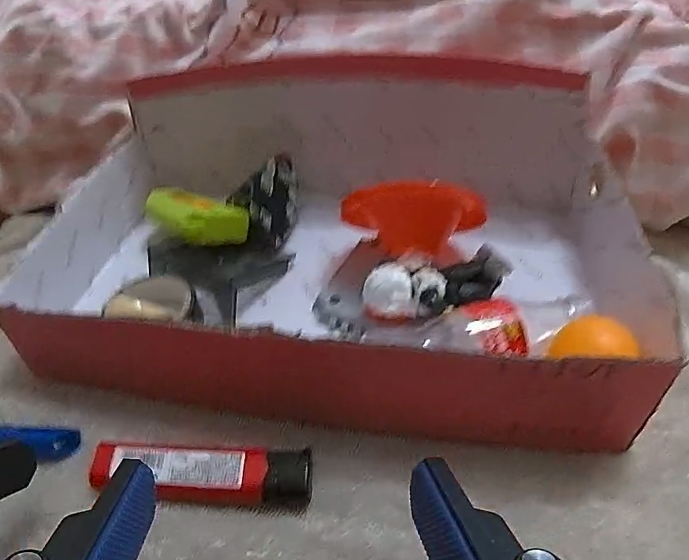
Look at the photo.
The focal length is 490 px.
| range to the orange ball | 16 cm |
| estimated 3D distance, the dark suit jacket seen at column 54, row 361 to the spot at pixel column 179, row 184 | not found |
| the spot at pixel column 159, row 386 depth | 18 cm |
